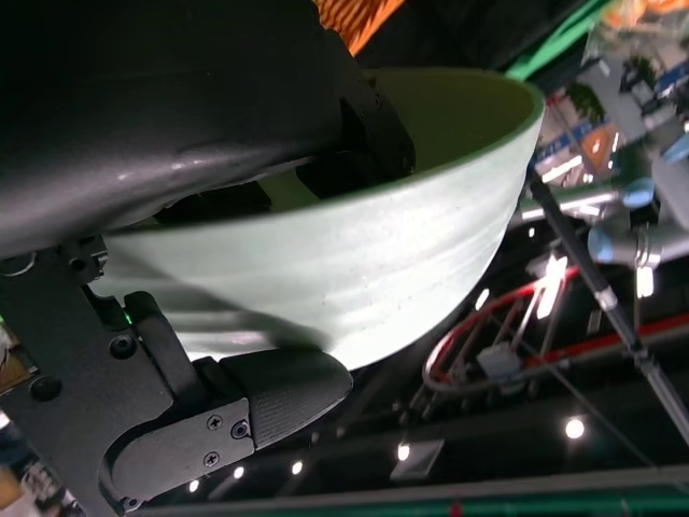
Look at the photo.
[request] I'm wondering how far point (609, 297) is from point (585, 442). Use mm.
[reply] 3241 millimeters
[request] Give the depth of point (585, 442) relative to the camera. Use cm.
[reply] 325 centimeters
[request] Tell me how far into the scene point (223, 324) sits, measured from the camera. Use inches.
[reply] 4 inches
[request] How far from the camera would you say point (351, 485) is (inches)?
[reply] 175 inches
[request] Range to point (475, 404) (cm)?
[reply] 452 centimeters
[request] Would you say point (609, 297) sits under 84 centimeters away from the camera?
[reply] Yes
